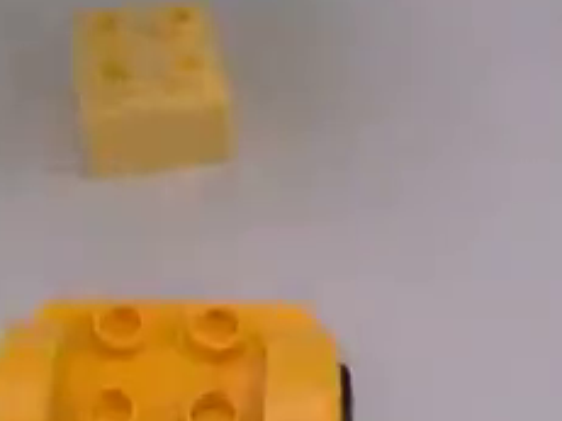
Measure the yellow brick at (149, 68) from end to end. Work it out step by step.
Real span ≈ 3.9 cm
Edge pixels: (141, 8), (163, 170)
Span in the image = √((163 - 141)² + (170 - 8)²) = 163 px
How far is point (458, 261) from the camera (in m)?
0.197
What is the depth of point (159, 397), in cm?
15.3
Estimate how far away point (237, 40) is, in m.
0.242
